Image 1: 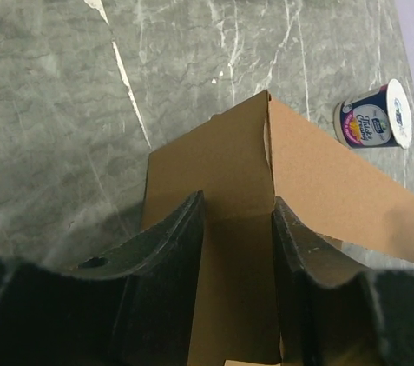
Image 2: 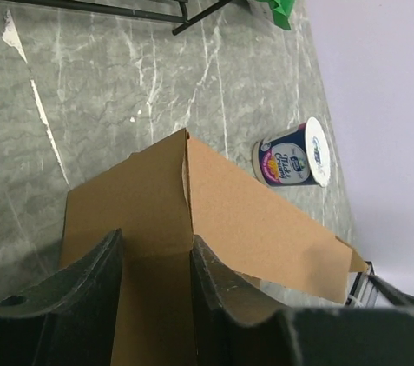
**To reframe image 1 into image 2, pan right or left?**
Right

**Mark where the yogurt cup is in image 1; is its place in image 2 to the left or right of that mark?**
Left

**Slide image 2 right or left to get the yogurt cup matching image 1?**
Right

